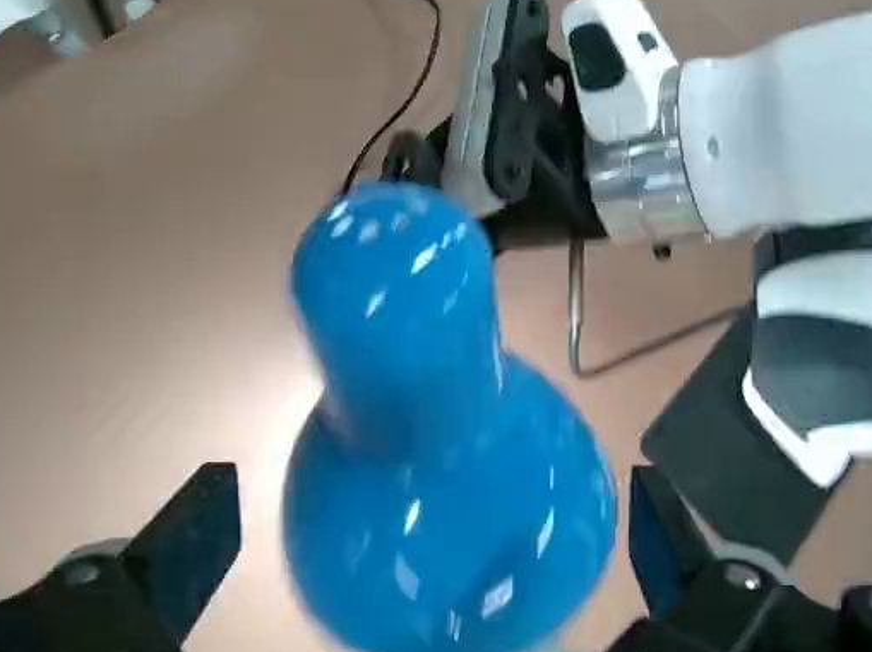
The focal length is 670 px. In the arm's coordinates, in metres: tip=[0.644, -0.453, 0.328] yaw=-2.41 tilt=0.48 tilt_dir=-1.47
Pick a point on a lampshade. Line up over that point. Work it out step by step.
Lampshade: at (437, 440)
Spot straight below the gripper: (438, 474)
Error right in the image ~ -0.002 m
Error up in the image ~ 0.008 m
Image right, in the arm's axes = (cos(yaw), sin(yaw)) = (cos(-2.41), sin(-2.41)) = (-0.744, -0.668)
Image up, in the arm's axes = (-sin(yaw), cos(yaw)) = (0.668, -0.744)
Move = error right * image right + error up * image up = -0.002 * (-0.744, -0.668) + 0.008 * (0.668, -0.744) = (0.007, -0.005) m
Target = tip + move = (0.644, -0.453) + (0.007, -0.005) = (0.651, -0.458) m
Distance to move = sqrt(0.007**2 + (-0.005)**2) = 0.009 m
Lined up already (within 0.02 m)? 0.009 < 0.02, so yes
